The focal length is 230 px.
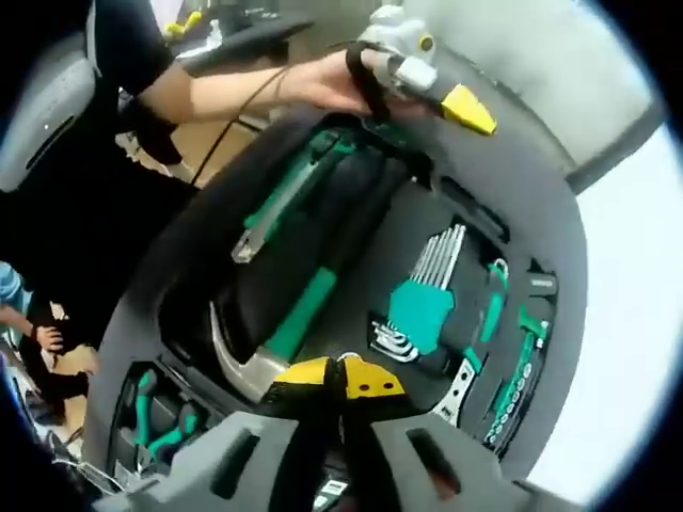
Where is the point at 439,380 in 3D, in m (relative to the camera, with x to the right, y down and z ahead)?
(0.077, 0.097, 0.142)

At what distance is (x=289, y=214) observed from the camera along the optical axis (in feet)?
0.537

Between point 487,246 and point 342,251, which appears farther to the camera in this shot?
point 487,246

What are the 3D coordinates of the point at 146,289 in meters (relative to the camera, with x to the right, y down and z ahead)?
(-0.155, 0.028, 0.130)

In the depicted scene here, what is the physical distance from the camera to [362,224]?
171 mm

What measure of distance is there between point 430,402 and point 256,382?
0.421ft

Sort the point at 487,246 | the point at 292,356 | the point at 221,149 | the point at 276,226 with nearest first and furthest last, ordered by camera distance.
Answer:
the point at 292,356 < the point at 276,226 < the point at 487,246 < the point at 221,149

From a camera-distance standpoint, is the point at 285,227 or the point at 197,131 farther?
the point at 197,131

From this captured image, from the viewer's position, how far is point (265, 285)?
145 millimetres

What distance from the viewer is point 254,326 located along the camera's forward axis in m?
0.136

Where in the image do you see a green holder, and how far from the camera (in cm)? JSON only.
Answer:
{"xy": [425, 293], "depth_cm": 16.1}

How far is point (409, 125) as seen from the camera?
251 mm

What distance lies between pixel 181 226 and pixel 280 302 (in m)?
0.107

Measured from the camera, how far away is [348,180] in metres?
0.180

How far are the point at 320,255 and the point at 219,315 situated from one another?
0.272 feet

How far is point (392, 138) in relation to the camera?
0.206m

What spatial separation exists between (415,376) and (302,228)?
5.39 inches

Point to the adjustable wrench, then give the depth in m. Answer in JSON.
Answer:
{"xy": [477, 341], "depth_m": 0.156}

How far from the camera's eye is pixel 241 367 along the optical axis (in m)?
0.126
